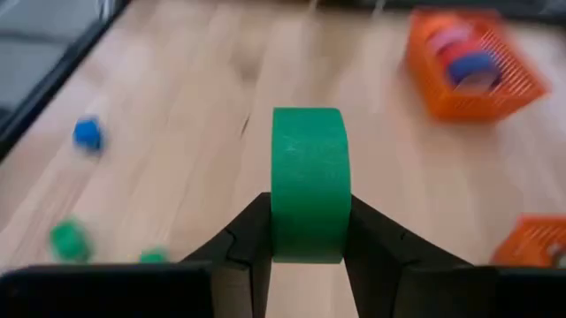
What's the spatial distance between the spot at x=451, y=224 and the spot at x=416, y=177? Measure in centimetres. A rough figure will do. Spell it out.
Five centimetres
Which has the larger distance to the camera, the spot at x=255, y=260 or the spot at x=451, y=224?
The spot at x=451, y=224
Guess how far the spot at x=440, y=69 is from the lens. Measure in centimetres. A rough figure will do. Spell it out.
Thirty-three centimetres
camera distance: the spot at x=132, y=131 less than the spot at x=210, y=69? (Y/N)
Y
